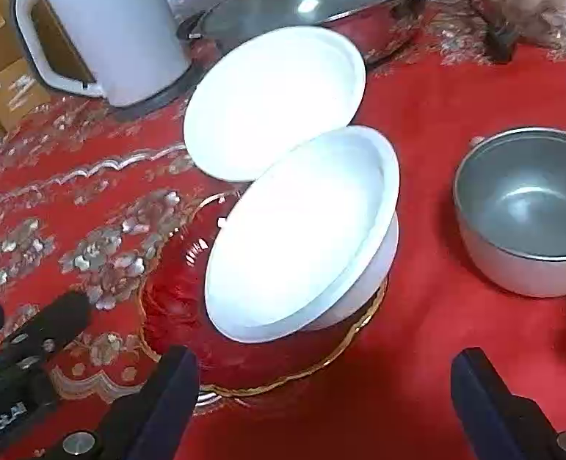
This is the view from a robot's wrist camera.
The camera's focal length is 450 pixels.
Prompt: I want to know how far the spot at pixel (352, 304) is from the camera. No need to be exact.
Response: about 0.21 m

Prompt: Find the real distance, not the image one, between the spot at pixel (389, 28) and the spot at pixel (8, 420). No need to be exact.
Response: about 0.42 m

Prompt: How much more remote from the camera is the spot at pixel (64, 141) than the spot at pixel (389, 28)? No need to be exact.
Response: about 0.21 m

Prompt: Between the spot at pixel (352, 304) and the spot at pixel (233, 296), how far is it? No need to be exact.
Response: about 0.07 m

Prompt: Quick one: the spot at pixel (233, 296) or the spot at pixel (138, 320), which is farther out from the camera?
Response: the spot at pixel (138, 320)

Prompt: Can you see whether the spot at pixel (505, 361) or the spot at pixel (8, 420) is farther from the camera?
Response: the spot at pixel (505, 361)

